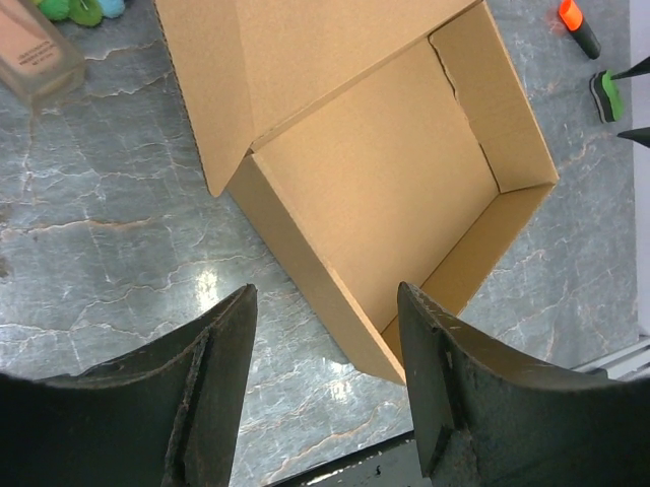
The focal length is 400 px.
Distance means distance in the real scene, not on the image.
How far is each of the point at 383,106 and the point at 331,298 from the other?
0.592 feet

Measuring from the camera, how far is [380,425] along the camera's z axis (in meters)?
0.333

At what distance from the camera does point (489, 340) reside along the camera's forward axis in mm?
92

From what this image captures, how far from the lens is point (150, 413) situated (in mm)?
62

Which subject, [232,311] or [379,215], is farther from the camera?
[379,215]

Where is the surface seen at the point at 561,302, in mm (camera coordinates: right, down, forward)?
(297, 75, 509)

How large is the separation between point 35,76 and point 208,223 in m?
0.114

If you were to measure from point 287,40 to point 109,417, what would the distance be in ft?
0.596

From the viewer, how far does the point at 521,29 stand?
469mm

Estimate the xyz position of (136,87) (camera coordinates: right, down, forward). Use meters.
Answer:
(-0.114, -0.093, 0.233)

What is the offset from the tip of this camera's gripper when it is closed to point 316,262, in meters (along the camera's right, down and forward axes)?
(-0.007, -0.008, 0.087)

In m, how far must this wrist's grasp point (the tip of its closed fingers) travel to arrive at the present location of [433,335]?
0.059

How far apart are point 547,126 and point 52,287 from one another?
54.1cm

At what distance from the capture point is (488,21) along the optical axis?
1.084ft

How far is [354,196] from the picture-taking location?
320mm

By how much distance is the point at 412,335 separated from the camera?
12.0 centimetres

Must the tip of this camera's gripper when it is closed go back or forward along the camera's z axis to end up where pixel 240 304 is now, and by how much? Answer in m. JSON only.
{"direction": "back", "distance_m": 0.028}

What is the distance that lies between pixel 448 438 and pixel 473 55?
0.360 meters

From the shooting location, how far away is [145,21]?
0.236 m

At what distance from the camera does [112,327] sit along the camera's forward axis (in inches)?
8.80

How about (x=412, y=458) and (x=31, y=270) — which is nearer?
(x=31, y=270)

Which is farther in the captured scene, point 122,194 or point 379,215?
point 379,215

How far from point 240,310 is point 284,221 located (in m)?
0.114

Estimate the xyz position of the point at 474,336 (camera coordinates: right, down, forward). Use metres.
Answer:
(0.034, 0.022, 0.094)

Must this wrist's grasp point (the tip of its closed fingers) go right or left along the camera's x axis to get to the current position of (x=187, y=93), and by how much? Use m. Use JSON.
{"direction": "left", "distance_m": 0.044}

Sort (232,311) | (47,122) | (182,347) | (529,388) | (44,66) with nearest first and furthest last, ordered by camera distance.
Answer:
(529,388) → (182,347) → (232,311) → (44,66) → (47,122)

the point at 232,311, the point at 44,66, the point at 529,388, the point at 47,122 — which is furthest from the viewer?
the point at 47,122
